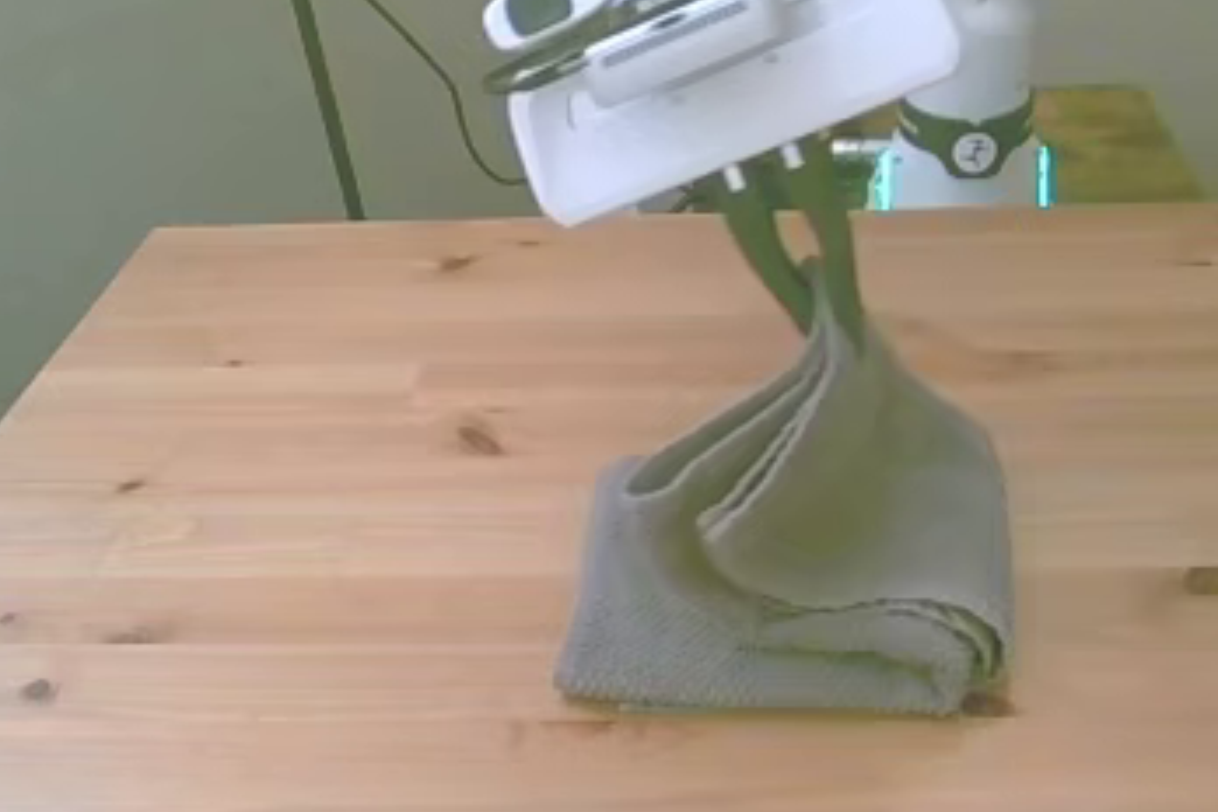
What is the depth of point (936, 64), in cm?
57.6
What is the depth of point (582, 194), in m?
0.614
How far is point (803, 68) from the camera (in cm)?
58.5
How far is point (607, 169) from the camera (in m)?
0.610
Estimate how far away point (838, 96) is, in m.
0.585
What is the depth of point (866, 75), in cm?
58.1
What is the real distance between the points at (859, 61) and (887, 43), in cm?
1.4
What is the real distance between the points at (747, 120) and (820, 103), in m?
0.033
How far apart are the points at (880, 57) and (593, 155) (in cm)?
13.3
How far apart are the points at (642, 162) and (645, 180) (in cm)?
0.8
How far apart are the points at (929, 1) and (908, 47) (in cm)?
2.0
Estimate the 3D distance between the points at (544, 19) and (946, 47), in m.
0.169
